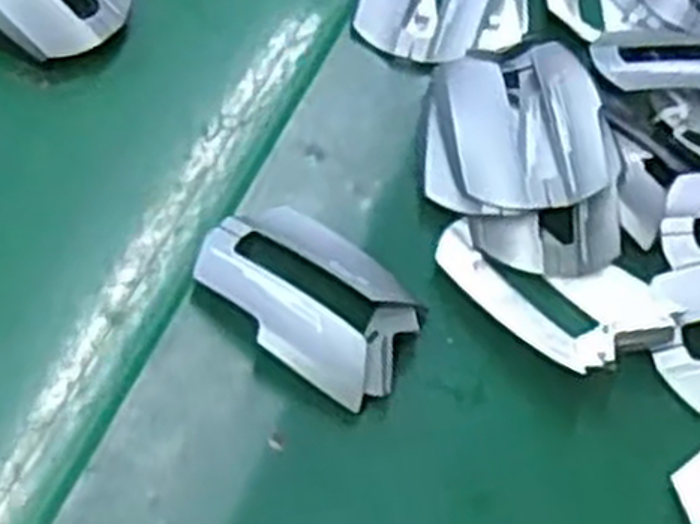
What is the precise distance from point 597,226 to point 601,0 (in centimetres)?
14.6

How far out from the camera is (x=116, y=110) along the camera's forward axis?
0.449 metres

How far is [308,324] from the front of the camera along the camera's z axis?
0.373 meters

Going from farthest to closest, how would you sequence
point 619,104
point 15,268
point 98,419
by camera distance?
point 619,104 > point 15,268 > point 98,419

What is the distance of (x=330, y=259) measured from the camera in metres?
0.392

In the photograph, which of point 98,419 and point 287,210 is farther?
point 287,210

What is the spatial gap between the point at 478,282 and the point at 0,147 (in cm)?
19.1

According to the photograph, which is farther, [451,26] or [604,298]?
[451,26]

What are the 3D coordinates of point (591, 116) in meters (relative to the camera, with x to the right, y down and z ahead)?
(0.089, -0.055, 0.426)

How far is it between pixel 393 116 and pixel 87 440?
18.8 cm

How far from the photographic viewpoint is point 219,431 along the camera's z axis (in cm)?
36.2

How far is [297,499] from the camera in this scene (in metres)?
0.357

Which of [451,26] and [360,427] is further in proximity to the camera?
[451,26]

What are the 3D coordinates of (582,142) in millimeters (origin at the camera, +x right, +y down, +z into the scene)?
(85, -44, 421)

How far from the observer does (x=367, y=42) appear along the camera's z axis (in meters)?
0.475

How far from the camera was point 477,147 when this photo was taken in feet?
1.376

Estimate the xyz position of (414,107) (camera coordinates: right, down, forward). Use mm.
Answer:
(26, -64, 459)

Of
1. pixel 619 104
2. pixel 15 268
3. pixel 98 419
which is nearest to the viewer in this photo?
pixel 98 419

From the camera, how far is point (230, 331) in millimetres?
383

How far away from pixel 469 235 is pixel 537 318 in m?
0.041

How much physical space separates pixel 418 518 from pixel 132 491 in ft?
0.300

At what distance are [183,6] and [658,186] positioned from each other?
215mm

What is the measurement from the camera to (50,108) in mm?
439
